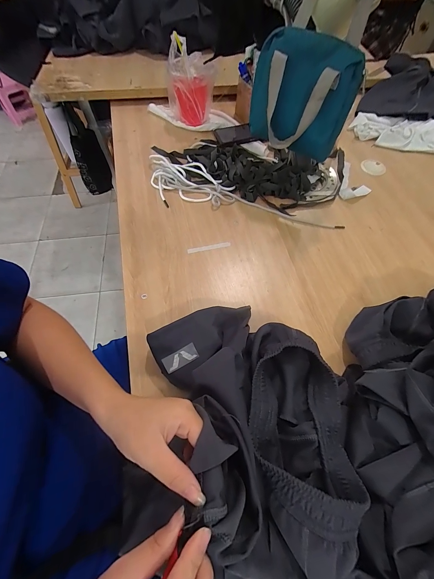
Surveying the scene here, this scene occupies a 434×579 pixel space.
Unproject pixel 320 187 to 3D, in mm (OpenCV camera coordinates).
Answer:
(273, -268, 654)

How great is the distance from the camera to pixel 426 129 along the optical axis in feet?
2.385

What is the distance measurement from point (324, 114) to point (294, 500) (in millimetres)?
581

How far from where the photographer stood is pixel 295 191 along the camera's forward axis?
2.037ft

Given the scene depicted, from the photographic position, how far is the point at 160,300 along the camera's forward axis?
495mm

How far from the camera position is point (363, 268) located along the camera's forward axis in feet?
1.753

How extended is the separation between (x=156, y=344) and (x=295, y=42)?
0.548 m

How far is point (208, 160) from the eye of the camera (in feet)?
2.093

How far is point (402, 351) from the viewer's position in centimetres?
39.4

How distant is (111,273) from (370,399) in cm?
136.7

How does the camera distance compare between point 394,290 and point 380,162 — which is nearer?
point 394,290

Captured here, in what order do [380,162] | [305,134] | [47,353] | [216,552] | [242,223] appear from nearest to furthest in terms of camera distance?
[216,552] < [47,353] < [305,134] < [242,223] < [380,162]

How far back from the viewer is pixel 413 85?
818 mm

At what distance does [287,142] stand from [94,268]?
128.2 cm

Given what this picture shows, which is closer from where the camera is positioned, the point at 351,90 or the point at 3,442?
the point at 3,442

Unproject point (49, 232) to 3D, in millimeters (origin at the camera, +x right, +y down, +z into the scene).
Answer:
(-1089, -372, 1616)

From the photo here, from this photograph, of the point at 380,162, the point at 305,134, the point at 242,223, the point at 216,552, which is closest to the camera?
the point at 216,552

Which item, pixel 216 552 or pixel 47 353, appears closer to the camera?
pixel 216 552

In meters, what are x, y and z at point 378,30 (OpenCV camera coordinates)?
(0.710, -1.141, 1.094)

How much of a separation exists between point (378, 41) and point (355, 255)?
1.255 metres

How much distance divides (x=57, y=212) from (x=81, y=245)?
0.383 meters

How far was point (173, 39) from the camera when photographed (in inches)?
24.72

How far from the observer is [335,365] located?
0.433m
